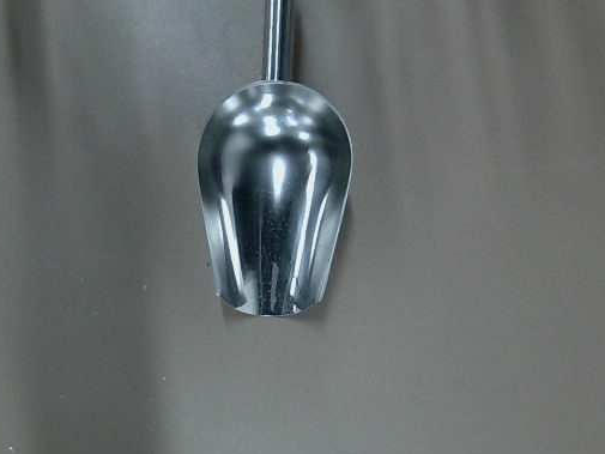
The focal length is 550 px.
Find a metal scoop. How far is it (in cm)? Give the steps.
Position in the image: (273, 150)
Endpoints: (199, 157), (351, 157)
Apparent size = 351 - 199 = 152 px
Real size: about 9.4 cm
Distance from the camera = focal length * real size / apparent size = 550 * 9.4 / 152 = 34.0 cm
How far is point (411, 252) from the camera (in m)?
0.38
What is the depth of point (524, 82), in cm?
38.1
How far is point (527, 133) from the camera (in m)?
0.38
